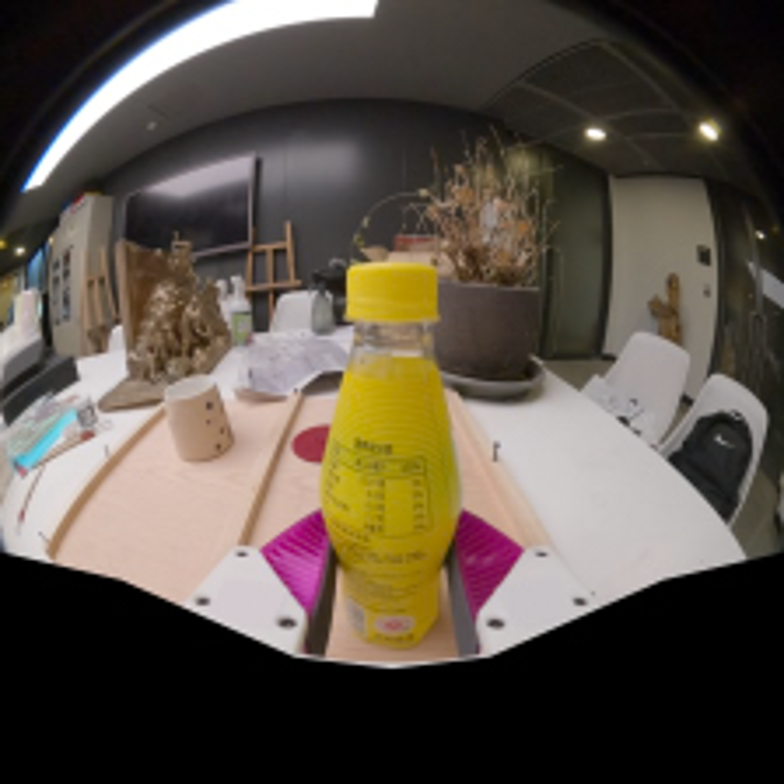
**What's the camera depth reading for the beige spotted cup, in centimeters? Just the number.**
32.7

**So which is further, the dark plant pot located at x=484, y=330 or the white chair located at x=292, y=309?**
white chair

